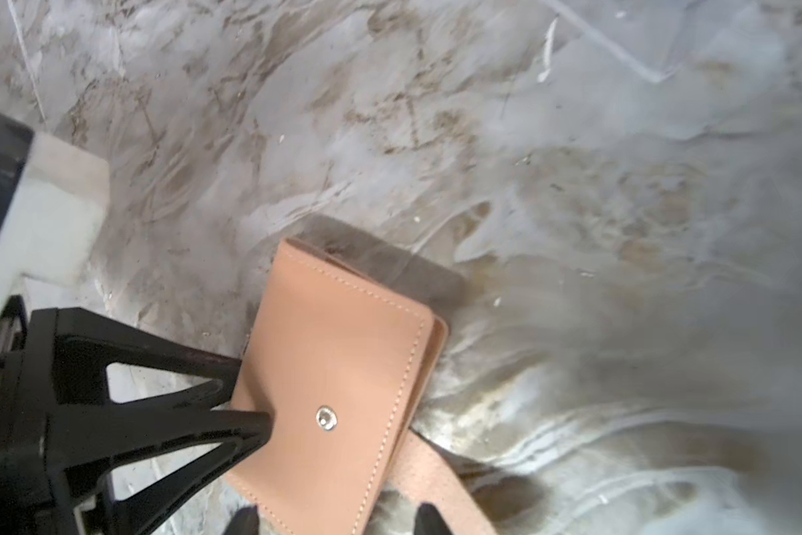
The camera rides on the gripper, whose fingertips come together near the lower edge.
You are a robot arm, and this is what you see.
**does the gripper's pointing line pass within 0.04 m of the card holder near [344, 376]
(yes/no)**
Yes.

**How much more forward travel do the fingers need to be level with the card holder near [344, 376] (meters)?**
0.071 m.

